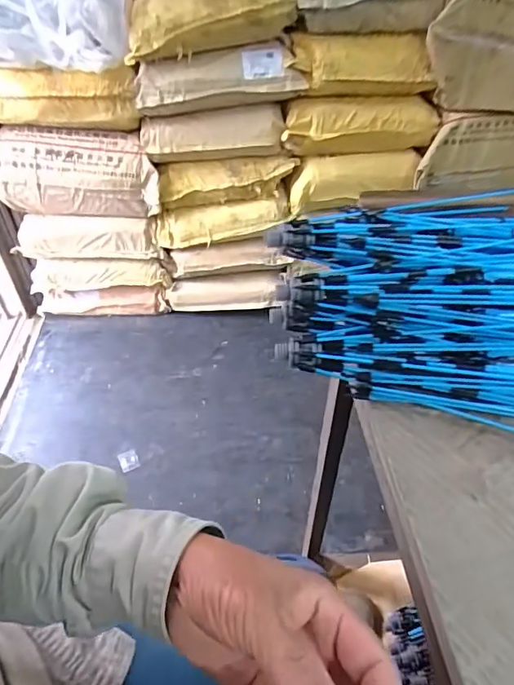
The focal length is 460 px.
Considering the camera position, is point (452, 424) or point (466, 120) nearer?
point (452, 424)

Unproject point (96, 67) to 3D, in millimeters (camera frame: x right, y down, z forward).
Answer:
(-385, -661, 1110)

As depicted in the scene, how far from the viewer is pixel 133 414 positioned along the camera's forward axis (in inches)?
50.62

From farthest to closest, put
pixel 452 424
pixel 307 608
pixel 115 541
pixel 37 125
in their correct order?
pixel 37 125
pixel 452 424
pixel 115 541
pixel 307 608

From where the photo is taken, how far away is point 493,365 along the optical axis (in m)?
0.35

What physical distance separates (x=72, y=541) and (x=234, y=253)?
4.146 ft

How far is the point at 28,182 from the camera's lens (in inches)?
48.57

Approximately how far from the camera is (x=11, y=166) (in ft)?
3.95

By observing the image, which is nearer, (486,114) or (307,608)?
(307,608)

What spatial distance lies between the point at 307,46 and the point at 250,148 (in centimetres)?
27.8

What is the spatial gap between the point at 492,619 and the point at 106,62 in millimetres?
1297

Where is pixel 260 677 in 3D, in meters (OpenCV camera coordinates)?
(0.002, 0.161, 0.222)

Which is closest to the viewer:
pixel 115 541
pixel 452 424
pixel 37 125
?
pixel 115 541

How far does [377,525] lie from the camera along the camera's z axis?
105.1cm

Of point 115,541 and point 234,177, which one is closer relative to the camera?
point 115,541

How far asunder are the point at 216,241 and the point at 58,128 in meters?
0.52

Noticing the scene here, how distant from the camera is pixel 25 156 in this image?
1194mm

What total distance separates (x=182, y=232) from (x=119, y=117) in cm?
34.9

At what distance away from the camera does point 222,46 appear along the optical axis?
45.22 inches

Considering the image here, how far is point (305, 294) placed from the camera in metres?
0.35

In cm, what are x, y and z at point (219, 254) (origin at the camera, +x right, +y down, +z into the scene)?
(-11.9, -27.9, 145.5)

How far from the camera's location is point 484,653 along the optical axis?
0.809ft

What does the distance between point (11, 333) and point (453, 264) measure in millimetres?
1545
